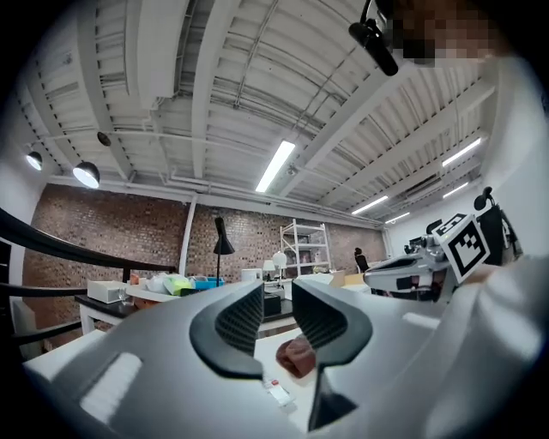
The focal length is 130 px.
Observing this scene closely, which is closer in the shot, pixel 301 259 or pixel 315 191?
pixel 301 259

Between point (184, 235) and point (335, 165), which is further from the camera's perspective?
point (335, 165)

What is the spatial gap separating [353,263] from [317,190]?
3032 mm

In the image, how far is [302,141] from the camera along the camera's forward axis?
212.9 centimetres

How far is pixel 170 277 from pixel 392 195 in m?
5.146

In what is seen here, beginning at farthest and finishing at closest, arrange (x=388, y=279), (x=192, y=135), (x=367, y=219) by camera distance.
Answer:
1. (x=367, y=219)
2. (x=192, y=135)
3. (x=388, y=279)

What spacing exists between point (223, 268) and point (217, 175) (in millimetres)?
2065

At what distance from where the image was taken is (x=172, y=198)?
2.419m

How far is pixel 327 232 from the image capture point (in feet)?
13.644

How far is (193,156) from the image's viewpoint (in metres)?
1.885

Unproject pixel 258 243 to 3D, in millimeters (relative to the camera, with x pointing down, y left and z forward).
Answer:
(643, 429, 2961)

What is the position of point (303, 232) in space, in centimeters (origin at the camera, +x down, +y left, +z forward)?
(43.0, -68.3, 333.2)

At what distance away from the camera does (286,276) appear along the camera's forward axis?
2806 mm

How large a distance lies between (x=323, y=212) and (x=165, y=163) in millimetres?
4307

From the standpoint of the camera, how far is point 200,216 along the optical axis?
2600 mm

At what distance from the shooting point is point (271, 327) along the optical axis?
505 mm

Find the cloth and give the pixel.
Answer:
(296, 359)

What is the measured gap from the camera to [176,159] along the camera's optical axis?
2125 millimetres
